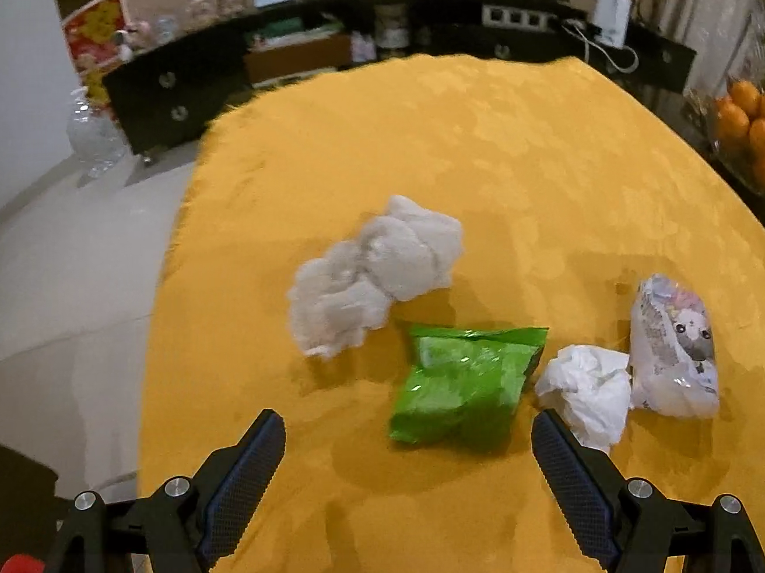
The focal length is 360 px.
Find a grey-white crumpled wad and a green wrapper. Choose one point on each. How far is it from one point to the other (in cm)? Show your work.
Grey-white crumpled wad: at (374, 282), depth ~ 15.4 cm
Green wrapper: at (466, 384), depth ~ 14.1 cm
Difference across the image ~ 5.6 cm
Depth difference = 15.4 - 14.1 = 1.3 cm
Straight-line distance = sqrt(difference across the image**2 + depth difference**2) = sqrt(5.6**2 + 1.3**2) = 5.7 cm
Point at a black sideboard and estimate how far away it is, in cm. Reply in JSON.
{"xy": [349, 57], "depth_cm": 96.4}
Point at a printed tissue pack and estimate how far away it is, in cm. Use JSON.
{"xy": [674, 346], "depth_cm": 12.7}
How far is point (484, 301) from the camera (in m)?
0.185
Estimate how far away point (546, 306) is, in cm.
18.3
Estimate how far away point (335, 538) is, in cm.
12.4
